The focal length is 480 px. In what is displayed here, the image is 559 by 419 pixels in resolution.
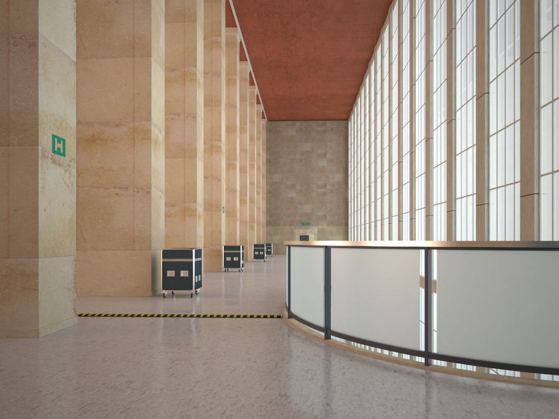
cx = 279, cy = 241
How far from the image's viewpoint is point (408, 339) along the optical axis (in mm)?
6979

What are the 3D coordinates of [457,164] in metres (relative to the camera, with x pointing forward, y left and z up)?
(18.48, -6.80, 2.93)

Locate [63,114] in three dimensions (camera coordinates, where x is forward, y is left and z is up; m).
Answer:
(9.76, 4.37, 2.56)

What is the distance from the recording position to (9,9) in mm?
8923

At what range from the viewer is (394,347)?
281 inches

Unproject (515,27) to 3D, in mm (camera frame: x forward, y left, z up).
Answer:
(13379, -6539, 5935)

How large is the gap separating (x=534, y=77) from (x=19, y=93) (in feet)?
38.1

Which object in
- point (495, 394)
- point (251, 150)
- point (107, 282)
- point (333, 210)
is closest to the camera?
point (495, 394)

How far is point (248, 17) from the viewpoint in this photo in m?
33.6

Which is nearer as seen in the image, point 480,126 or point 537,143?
point 537,143

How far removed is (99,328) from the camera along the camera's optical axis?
9797 millimetres

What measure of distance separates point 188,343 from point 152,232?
26.0ft

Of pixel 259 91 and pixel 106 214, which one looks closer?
pixel 106 214

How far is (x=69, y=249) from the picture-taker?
1001cm

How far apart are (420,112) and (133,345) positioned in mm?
20397

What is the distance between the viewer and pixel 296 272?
398 inches

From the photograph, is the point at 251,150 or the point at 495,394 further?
the point at 251,150

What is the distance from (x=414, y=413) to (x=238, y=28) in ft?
115

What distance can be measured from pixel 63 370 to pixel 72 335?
2.65m

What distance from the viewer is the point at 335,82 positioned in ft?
156

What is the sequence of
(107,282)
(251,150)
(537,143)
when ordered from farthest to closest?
(251,150) > (107,282) > (537,143)

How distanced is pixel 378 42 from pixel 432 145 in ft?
61.8

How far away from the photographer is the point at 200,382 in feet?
19.8
